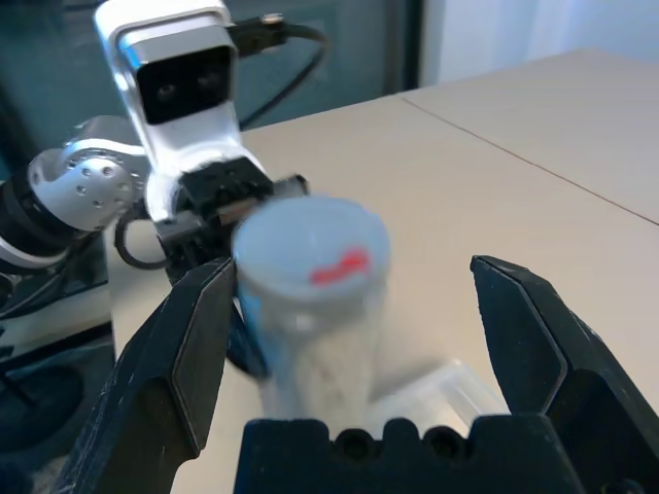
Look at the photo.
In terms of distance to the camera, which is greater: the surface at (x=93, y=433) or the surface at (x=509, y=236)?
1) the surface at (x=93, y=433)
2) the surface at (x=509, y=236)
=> 2
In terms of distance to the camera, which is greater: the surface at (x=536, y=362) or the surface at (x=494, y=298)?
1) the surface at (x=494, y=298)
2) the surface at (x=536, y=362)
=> 1
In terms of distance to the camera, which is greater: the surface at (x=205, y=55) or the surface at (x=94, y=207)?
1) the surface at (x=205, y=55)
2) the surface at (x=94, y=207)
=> 2
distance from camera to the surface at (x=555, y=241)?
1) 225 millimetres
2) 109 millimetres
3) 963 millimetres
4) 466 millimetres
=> 4
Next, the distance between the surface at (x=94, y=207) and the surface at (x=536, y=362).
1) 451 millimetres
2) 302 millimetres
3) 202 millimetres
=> 2
